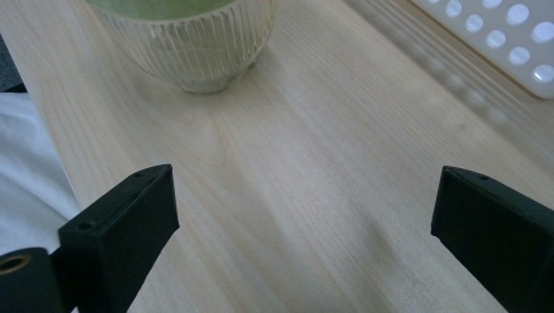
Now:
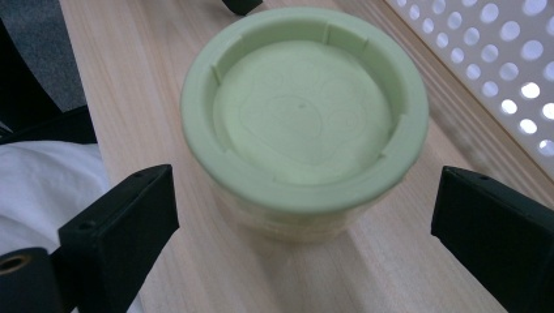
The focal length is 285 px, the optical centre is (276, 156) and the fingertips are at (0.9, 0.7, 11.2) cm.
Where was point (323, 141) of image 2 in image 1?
out of view
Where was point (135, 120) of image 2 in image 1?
[49, 33]
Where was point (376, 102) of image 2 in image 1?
out of view
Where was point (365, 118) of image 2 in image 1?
out of view
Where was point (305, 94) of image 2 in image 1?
out of view
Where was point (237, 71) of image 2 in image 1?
out of view
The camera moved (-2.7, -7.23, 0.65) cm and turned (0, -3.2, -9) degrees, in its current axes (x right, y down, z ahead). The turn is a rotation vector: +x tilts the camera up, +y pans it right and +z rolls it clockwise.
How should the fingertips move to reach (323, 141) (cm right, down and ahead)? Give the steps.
Same point in image 1: out of view, so can't triangulate
Depth by eye: about 9.3 cm
Right of the camera = (x - centre x) * depth / focal length = (323 - 276) * 9.3 / 285 = 1.5 cm
Down from the camera = (y - centre y) * depth / focal length = (141 - 156) * 9.3 / 285 = -0.5 cm
Offset = (right, down, depth) - fingertips = (1.5, -0.5, 9.3) - (0.9, 0.7, 11.2) = (0.6, -1.2, -1.9) cm
Between the fingers? maybe
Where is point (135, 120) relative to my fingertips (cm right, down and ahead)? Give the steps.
Same point in image 1: (49, 33)
Lens distortion: small
Without the rotation = (49, 33) rotated by (0, 3.2, 9) degrees = (95, 6)
Disparity in y = 6 - 120 = -114 px
Pixels from centre = 6 - 156 = -150 px
Depth = (focal length * move down - pixels from centre * move ahead) / disparity = (285 * (-7.23) - (-150) * 0.65) / (-114) = (-2060.55 - (-97.5)) / (-114) = -1963.05 / (-114) = 17.2 cm
Right of the camera = (x - centre x) * depth / focal length = (135 - 276) * 17.2 / 285 = -8.5 cm
Down from the camera = (y - centre y) * depth / focal length = (120 - 156) * 17.2 / 285 = -2.2 cm
Offset = (right, down, depth) - fingertips = (-8.5, -2.2, 17.2) - (0.9, 0.7, 11.2) = (-9.4, -2.9, 6.0) cm
Between the fingers? no
